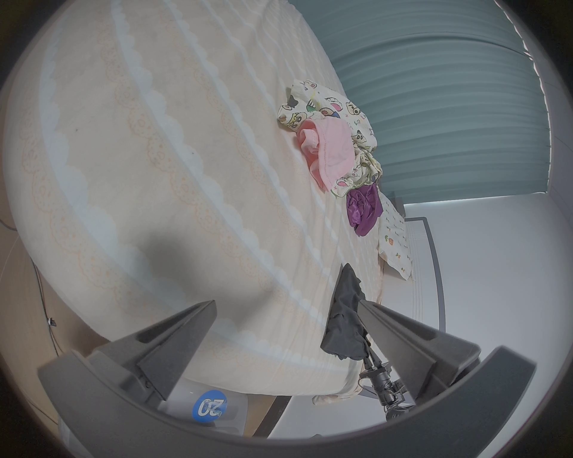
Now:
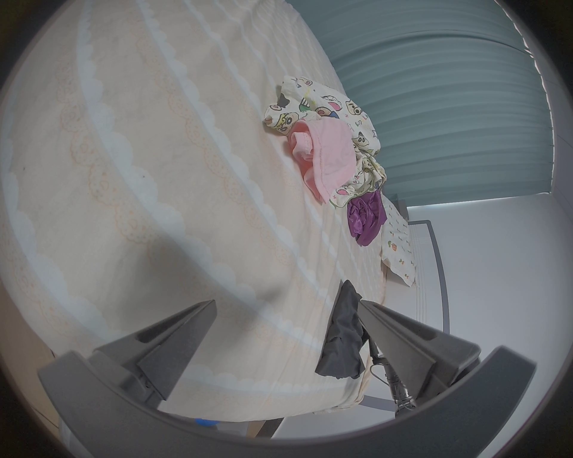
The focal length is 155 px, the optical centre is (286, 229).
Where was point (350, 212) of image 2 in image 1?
[349, 203]
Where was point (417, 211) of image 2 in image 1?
[414, 209]
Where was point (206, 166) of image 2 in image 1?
[238, 151]
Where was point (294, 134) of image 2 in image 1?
[303, 131]
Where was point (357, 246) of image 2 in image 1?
[355, 235]
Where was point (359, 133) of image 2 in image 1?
[357, 131]
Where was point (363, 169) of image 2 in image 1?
[361, 164]
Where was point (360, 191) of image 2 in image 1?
[358, 183]
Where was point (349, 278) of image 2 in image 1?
[349, 262]
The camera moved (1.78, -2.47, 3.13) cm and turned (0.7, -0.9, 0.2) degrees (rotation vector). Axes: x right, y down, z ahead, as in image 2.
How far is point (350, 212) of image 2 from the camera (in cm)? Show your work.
Match in image 1: (349, 203)
Lens distortion: small
Corrected for the turn = (349, 203) rotated by (-0.7, 0.9, -0.2) degrees = (352, 205)
Parallax in y = 205 − 212 = -7 px, too small to triangulate
Depth by eye ≈ 37.9 cm
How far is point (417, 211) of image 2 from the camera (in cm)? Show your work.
Match in image 1: (414, 209)
Lens distortion: too large to triangulate
Depth by eye ≈ 131.2 cm
